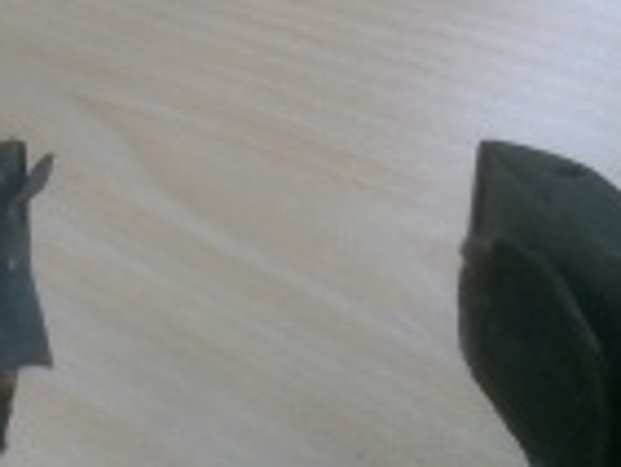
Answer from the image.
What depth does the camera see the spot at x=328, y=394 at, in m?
0.165 metres

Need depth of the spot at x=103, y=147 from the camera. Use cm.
20.7 centimetres

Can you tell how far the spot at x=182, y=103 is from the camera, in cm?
22.1 centimetres

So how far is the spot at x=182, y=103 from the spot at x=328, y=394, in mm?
86 millimetres

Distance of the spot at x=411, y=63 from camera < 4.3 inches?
no

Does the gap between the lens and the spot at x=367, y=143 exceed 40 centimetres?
no

